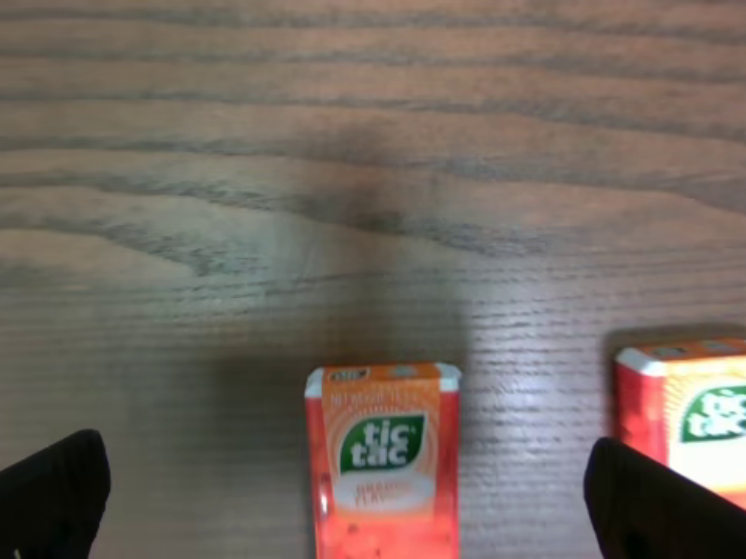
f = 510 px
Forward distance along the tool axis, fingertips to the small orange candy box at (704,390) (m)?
Approx. 0.033 m.
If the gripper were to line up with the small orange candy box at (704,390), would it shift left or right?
Should be right.
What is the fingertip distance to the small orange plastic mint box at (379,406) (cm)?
Distance is 3.0 cm.
